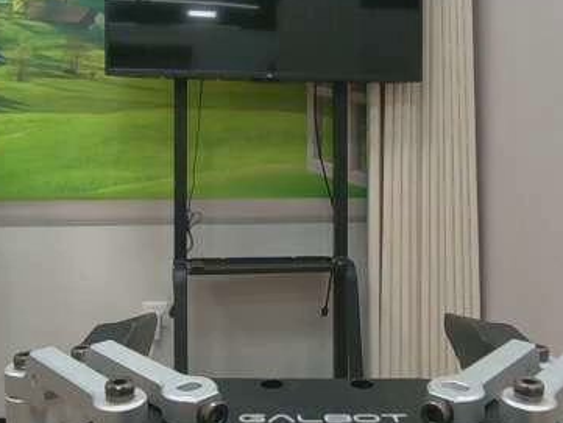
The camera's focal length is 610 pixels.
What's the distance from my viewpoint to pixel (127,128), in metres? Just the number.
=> 2.004
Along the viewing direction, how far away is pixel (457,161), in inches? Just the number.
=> 79.0
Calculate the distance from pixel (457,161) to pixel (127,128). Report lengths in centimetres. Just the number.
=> 109.6
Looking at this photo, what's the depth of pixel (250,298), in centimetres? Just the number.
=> 209.4
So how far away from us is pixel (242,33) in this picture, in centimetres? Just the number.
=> 178.8
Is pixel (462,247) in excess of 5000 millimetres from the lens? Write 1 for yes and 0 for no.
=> 0
